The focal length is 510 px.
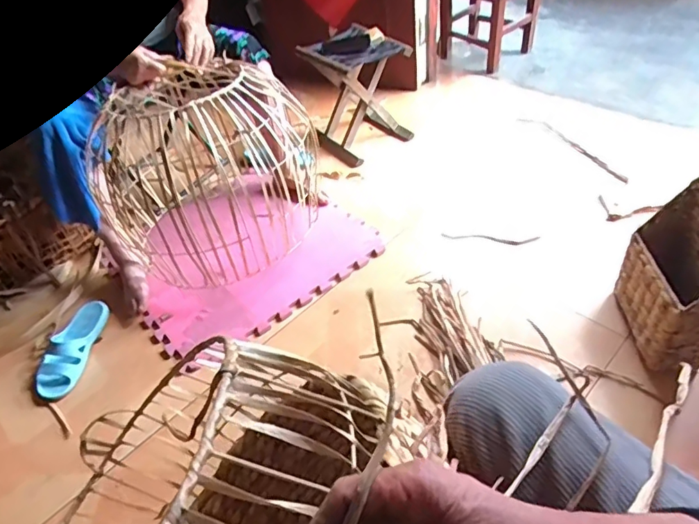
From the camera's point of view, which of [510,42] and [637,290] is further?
[510,42]

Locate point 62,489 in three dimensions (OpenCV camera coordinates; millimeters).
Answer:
(-497, 395, 888)

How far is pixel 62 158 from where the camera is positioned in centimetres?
114.1

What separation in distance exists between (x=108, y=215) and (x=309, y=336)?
1.806 feet

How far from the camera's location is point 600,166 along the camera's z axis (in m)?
1.45

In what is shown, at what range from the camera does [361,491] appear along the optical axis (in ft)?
0.96

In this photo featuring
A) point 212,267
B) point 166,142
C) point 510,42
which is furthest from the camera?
point 510,42

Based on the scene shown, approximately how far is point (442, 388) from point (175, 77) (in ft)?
2.97

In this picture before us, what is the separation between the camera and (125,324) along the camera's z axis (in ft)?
4.09

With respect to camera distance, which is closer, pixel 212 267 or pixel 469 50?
pixel 212 267

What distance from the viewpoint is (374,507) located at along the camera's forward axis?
0.29 metres

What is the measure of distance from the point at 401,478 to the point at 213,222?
87.5cm

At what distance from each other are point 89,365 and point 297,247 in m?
0.54

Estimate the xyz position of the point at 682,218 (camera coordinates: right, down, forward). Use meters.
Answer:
(0.625, -0.081, 0.961)

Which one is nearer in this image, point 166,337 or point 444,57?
point 166,337

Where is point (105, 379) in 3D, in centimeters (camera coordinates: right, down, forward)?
(-52.3, 25.2, 109.6)

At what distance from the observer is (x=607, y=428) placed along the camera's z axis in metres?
0.46

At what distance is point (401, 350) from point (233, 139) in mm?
569

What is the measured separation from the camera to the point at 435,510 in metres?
0.28

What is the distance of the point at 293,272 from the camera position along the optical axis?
1.27 m

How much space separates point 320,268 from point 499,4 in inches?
48.50

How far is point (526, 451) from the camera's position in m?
0.44

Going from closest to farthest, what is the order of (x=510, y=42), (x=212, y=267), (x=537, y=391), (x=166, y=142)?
1. (x=537, y=391)
2. (x=166, y=142)
3. (x=212, y=267)
4. (x=510, y=42)
